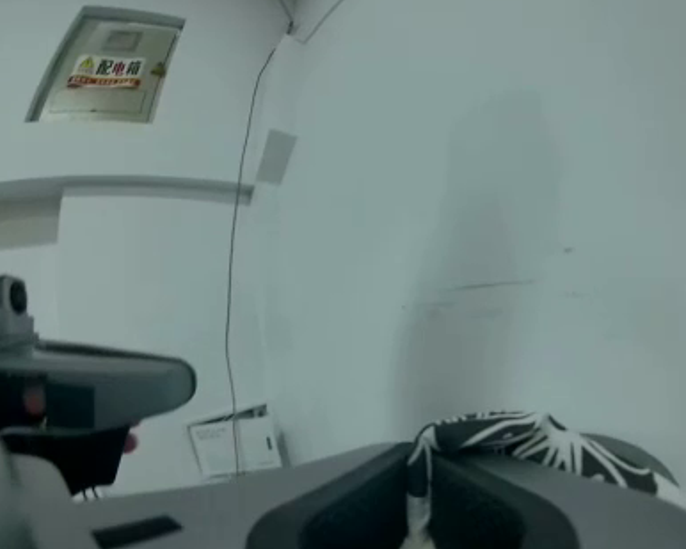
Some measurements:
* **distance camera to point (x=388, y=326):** 58.0 cm
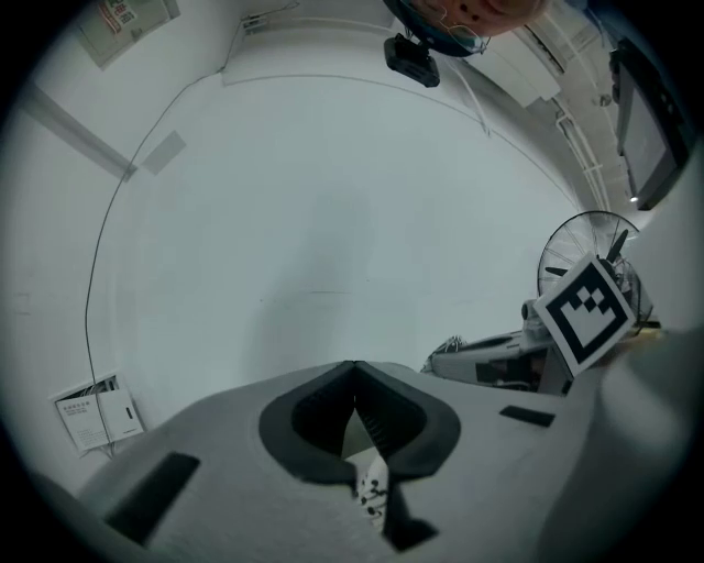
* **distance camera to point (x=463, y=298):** 59.9 cm
